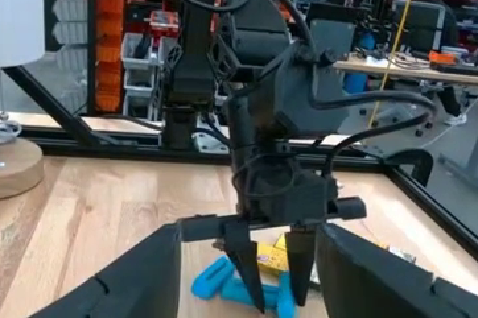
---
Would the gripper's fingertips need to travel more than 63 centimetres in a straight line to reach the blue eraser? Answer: no
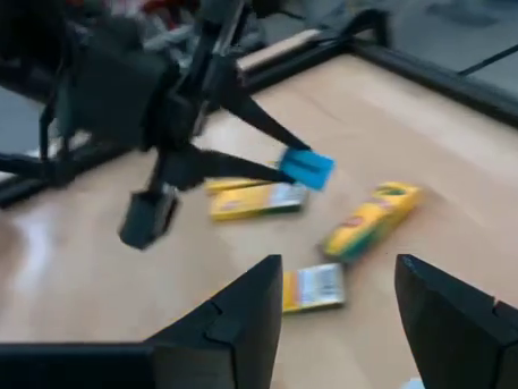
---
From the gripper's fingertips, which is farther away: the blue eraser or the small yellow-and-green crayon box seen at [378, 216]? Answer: small yellow-and-green crayon box
